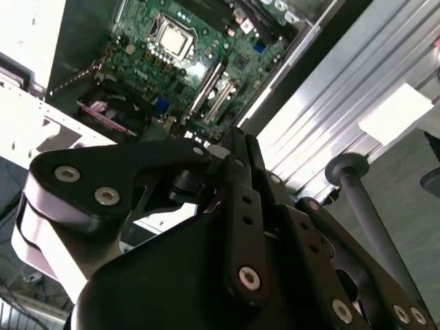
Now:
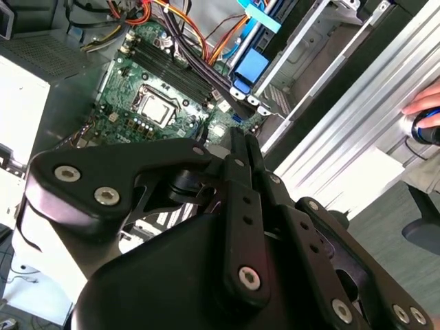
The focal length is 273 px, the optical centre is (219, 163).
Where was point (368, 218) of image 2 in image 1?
[382, 183]
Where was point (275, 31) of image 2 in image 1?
out of view
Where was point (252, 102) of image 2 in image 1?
[279, 6]
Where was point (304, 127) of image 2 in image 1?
[335, 32]
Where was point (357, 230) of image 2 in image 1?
[370, 195]
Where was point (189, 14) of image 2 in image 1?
out of view
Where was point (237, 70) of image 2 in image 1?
out of view
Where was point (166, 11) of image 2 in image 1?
out of view
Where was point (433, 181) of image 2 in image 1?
out of view
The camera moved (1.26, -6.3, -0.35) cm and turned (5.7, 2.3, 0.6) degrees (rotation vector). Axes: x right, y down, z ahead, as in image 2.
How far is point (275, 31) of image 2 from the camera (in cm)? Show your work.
Match in image 1: out of view, so can't triangulate
Depth ≈ 24.0 cm
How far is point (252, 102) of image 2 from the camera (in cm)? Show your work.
Match in image 1: (279, 6)
Lens distortion: small
Without the rotation = (279, 6) rotated by (-5.7, -2.3, -0.6) degrees = (264, 41)
Parallax in y = 41 − 102 = -61 px
Pixels from centre = 41 − 163 = -122 px
Depth = (focal length × move down − pixels from centre × move ahead) / parallax = (273 × (-6.3) − (-122) × (-0.35)) / (-61) = (-1719.9 − 42.7) / (-61) = -1762.6 / (-61) = 28.9 cm
